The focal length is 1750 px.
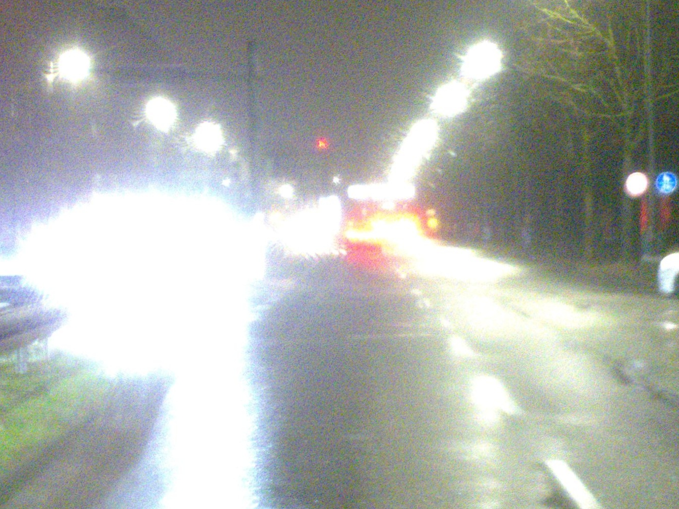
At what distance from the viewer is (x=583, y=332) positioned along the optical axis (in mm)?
24325

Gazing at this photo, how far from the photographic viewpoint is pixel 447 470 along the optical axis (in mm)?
11231

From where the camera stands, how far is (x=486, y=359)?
1973 centimetres

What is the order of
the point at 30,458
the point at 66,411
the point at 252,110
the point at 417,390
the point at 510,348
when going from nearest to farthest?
the point at 30,458
the point at 66,411
the point at 417,390
the point at 510,348
the point at 252,110

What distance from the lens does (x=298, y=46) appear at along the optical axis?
4207 centimetres

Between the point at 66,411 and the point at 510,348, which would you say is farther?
the point at 510,348

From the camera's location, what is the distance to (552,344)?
21867mm

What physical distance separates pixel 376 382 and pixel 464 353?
3.70 meters

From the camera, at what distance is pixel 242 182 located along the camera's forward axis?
42.3 m

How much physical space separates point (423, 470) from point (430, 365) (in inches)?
322

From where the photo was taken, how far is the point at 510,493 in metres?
10.2

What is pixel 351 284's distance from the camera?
42336 mm

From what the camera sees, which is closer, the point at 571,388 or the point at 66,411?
the point at 66,411

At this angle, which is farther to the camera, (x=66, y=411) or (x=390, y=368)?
(x=390, y=368)

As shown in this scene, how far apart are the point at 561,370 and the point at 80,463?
27.0 ft

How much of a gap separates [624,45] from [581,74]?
2323mm

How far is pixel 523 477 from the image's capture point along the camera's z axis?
10898mm

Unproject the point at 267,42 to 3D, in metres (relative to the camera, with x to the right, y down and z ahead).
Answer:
(-1.87, -5.44, 45.25)

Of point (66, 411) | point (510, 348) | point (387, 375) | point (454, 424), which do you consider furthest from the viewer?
point (510, 348)

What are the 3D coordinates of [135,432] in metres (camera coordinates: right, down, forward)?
(-1.52, 1.32, 13.13)

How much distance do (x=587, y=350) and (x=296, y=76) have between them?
2162 centimetres

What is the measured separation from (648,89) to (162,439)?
41797 mm

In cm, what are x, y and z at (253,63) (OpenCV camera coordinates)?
(-205, -456, 4213)
